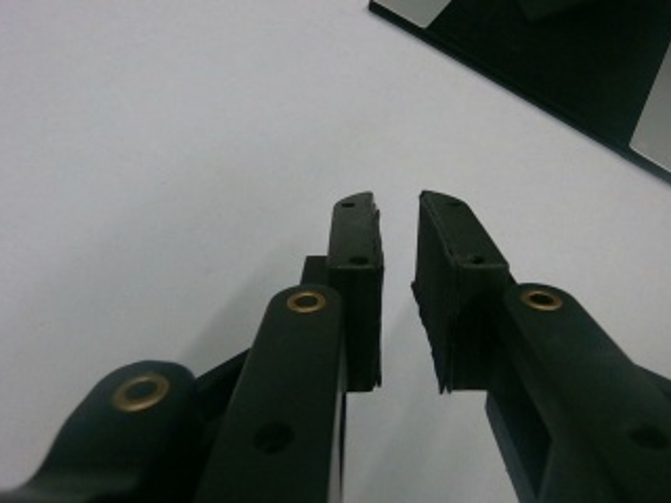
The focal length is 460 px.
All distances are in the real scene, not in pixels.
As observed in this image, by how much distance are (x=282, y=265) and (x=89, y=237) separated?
58mm

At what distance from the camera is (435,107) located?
0.610 ft

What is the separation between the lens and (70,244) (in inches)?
5.51

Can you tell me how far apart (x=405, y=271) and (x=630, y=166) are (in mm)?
118

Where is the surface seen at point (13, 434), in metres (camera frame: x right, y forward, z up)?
(-0.078, 0.115, -0.044)

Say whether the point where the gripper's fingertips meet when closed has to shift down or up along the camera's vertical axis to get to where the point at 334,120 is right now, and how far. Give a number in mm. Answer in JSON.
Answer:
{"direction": "up", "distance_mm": 52}

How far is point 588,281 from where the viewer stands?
0.514 feet

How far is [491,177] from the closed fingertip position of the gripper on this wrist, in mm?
82

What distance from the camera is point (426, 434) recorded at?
0.13 metres

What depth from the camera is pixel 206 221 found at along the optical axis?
149 mm

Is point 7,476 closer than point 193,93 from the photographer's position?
Yes

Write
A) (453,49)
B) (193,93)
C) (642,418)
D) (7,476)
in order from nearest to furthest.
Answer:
(642,418) < (7,476) < (193,93) < (453,49)

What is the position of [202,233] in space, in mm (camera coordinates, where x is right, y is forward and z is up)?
(-42, 147, 6)

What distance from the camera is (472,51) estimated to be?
201mm

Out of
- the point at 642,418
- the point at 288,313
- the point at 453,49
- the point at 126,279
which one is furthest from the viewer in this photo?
the point at 453,49

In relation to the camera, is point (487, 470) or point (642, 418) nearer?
point (642, 418)

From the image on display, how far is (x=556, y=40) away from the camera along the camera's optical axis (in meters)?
0.21

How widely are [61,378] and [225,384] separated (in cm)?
7.3

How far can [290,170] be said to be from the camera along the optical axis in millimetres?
162

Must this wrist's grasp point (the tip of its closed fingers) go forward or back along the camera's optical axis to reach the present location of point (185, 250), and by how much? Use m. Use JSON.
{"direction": "forward", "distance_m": 0.033}

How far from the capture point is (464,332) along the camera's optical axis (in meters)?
0.08

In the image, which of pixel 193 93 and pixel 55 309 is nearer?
pixel 55 309

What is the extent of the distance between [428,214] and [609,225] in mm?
112

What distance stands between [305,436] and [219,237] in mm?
103

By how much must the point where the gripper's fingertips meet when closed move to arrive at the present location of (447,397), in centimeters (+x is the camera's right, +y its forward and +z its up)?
(1.5, 2.1, -4.1)

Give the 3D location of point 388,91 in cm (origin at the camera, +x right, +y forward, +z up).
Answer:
(2.2, 18.7, 6.6)

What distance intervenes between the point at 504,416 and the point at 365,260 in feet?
0.12
